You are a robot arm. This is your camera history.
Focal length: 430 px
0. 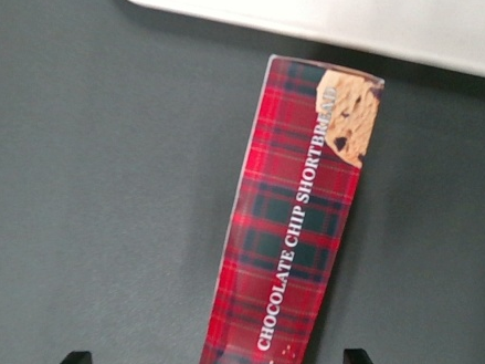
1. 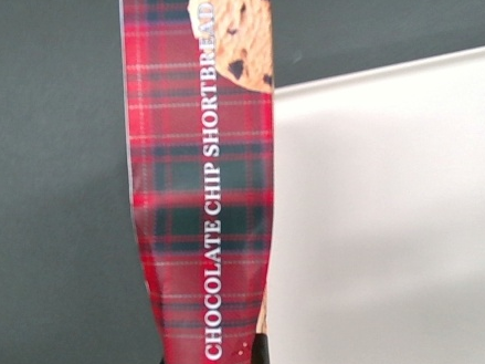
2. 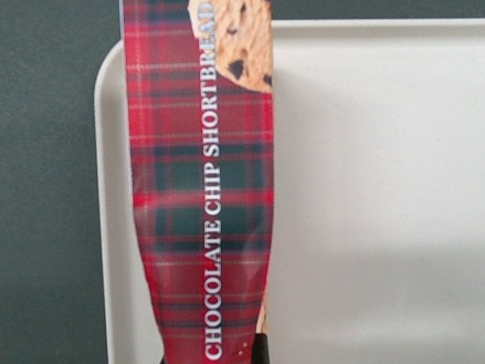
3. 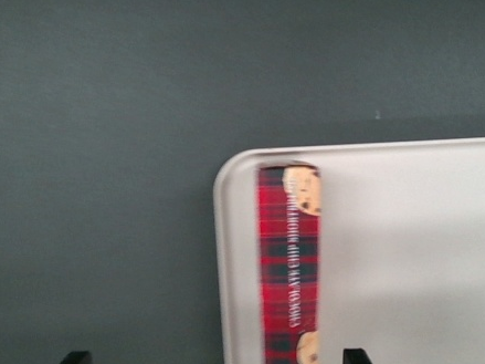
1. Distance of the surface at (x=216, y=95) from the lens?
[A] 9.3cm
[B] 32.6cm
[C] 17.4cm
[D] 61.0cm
B
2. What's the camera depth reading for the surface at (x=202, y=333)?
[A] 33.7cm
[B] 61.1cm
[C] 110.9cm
A
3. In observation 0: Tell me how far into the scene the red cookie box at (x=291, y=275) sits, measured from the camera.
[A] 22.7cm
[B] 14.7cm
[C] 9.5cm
B
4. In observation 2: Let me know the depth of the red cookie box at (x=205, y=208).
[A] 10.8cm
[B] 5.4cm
A
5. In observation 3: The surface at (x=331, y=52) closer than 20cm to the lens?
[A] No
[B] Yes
A
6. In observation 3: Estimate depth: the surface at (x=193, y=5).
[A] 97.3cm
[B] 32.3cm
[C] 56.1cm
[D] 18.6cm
B
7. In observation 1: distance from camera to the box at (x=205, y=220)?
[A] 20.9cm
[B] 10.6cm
B
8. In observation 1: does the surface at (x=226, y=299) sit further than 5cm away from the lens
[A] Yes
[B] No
A
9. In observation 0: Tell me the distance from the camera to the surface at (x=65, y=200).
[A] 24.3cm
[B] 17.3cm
A
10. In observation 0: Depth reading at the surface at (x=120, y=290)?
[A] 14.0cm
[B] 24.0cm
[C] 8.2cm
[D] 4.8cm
B
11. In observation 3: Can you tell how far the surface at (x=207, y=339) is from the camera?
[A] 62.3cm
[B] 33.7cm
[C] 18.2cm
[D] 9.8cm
B
